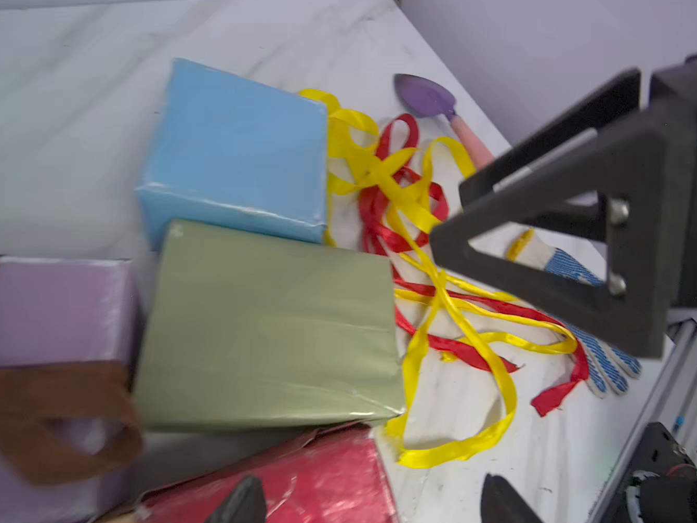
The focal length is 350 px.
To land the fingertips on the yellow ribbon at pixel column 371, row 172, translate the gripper 0.3 in left, 1.0 in up and 14.0 in forward.
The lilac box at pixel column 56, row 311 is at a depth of 7.6 in.
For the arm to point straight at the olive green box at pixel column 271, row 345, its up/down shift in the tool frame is 1.9 in down.
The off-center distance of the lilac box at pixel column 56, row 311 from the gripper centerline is 7.0 in left.
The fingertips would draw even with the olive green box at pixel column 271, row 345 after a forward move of 5.4 in.
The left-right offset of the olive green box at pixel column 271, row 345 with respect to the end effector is 2.9 in left.
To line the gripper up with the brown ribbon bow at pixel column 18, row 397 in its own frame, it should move 6.9 in left and 1.1 in down.
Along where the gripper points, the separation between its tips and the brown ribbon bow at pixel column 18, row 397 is 2.7 in.
